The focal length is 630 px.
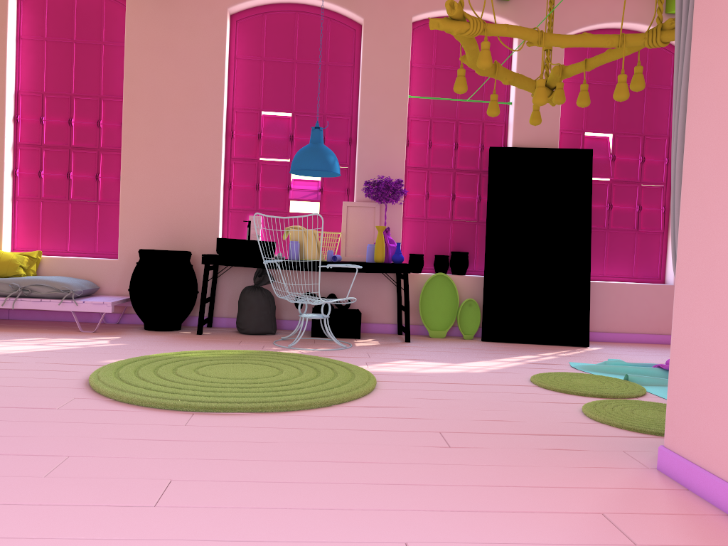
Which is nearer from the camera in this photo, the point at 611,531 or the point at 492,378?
the point at 611,531

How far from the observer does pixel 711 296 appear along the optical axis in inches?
99.0

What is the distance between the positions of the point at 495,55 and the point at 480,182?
4.92 feet

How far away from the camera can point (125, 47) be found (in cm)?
687

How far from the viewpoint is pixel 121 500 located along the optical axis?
2196mm

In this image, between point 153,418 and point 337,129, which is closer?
point 153,418

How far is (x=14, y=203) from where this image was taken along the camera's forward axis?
7060 mm

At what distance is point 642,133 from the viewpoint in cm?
758

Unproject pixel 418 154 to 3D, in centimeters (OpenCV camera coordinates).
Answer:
(64, -147, 738)

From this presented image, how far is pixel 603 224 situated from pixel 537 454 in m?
5.29

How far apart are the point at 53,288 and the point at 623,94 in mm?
5348

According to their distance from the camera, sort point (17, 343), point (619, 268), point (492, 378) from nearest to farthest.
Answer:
point (492, 378) → point (17, 343) → point (619, 268)

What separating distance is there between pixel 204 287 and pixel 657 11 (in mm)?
4586

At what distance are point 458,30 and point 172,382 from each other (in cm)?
286

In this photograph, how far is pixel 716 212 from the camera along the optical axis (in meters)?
2.51

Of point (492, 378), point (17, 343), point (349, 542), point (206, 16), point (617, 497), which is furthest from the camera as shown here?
point (206, 16)

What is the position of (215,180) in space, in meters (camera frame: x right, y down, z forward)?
(-1.66, -1.11, 7.01)

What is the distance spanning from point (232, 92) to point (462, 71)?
11.6 feet

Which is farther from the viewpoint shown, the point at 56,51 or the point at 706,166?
the point at 56,51

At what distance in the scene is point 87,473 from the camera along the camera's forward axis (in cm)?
244

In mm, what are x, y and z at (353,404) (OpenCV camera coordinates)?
(-62, 741, 3773)

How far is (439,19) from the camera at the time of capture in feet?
13.2

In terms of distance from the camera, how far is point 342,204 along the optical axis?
24.0ft
